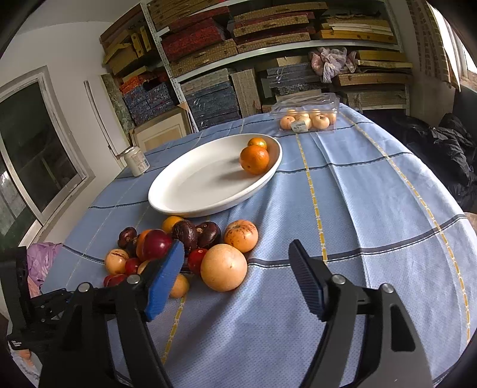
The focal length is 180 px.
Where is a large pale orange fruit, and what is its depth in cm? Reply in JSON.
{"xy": [224, 267], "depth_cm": 16.0}
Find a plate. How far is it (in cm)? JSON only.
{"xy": [202, 185], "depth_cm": 33.9}
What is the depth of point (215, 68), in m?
1.165
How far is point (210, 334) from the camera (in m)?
0.134
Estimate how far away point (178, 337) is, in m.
0.138
